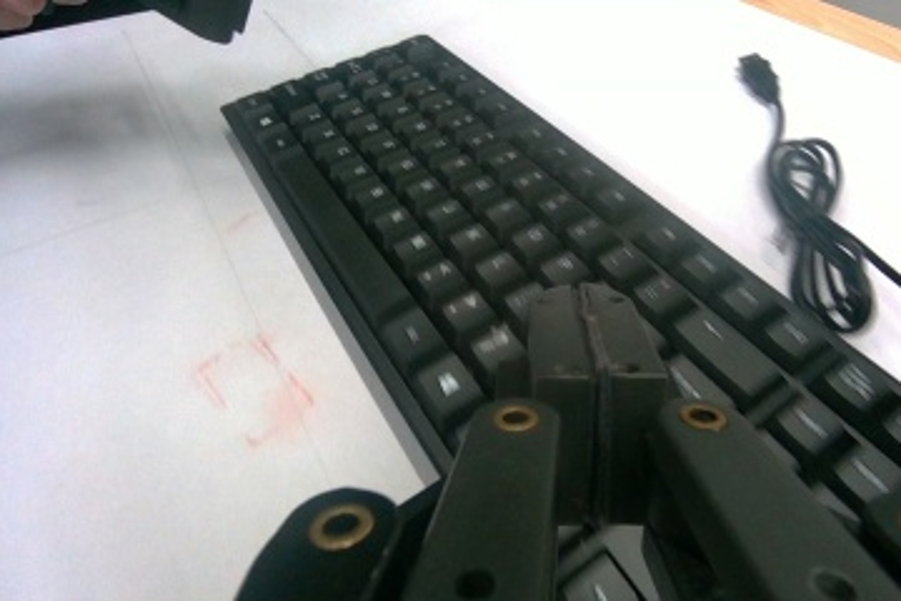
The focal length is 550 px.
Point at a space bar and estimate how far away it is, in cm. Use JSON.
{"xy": [381, 296], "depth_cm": 19.1}
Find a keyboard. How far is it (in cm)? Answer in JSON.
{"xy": [451, 206], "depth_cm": 21.8}
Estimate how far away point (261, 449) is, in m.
0.174
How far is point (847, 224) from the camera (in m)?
0.239
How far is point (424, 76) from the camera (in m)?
0.297
